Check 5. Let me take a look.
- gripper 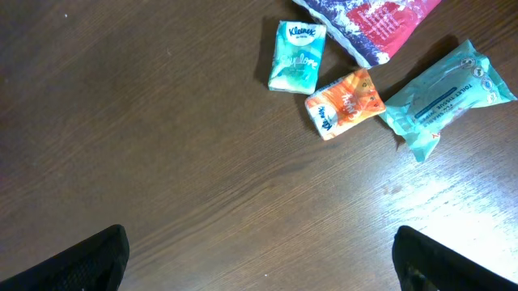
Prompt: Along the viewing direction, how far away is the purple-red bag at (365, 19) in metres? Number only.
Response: 0.252

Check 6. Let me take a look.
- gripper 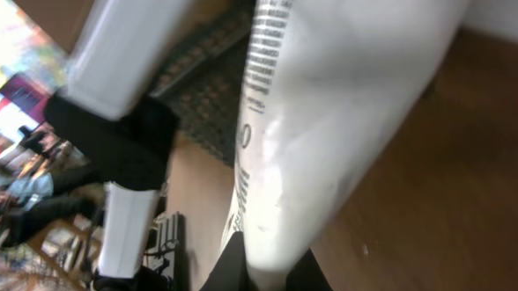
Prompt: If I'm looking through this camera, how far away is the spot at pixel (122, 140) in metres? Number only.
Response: 0.279

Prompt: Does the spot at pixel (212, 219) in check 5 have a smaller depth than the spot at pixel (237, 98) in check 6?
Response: yes

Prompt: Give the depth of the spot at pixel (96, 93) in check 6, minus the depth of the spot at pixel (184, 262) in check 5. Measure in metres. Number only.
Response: -0.097

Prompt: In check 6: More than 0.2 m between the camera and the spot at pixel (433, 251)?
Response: yes

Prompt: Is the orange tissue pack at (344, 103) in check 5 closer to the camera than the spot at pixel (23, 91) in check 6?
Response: yes

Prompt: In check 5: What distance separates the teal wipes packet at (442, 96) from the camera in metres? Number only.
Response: 0.274

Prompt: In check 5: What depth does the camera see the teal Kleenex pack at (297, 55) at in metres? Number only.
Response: 0.286

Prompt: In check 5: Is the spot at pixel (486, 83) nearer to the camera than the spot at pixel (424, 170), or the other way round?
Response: spot at pixel (486, 83)

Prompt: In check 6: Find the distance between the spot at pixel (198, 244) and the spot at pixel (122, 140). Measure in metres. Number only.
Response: 0.380

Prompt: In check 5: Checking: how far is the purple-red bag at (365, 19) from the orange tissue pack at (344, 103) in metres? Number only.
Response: 0.085

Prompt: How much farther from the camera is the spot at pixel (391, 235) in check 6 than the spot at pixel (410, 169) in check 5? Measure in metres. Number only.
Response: 0.063

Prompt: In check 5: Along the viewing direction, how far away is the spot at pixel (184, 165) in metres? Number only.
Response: 0.340

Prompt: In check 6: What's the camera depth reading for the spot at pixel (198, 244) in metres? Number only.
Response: 0.596

